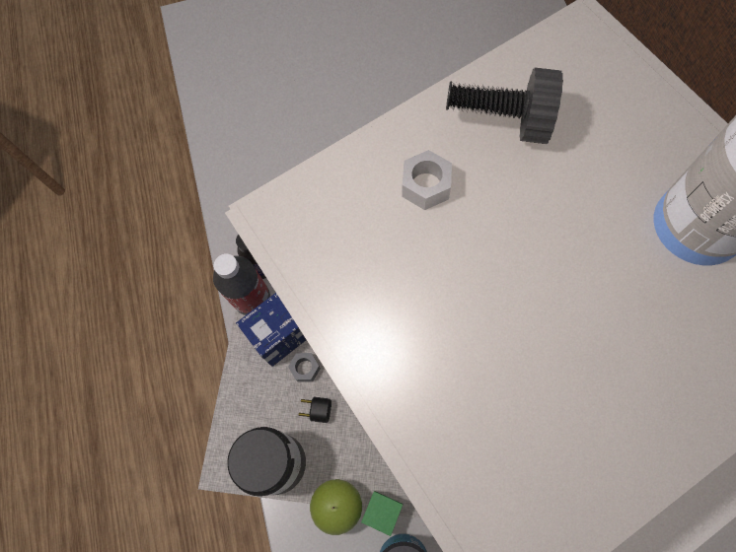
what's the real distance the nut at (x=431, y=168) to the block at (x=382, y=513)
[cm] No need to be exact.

about 51 cm

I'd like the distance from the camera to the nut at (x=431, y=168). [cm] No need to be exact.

about 39 cm

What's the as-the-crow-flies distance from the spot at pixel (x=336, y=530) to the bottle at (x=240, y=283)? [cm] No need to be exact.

about 34 cm

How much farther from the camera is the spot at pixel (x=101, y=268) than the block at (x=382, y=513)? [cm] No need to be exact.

about 91 cm

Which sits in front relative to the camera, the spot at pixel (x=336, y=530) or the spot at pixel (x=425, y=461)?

the spot at pixel (x=425, y=461)

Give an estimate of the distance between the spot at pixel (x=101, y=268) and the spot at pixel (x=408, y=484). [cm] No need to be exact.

about 153 cm

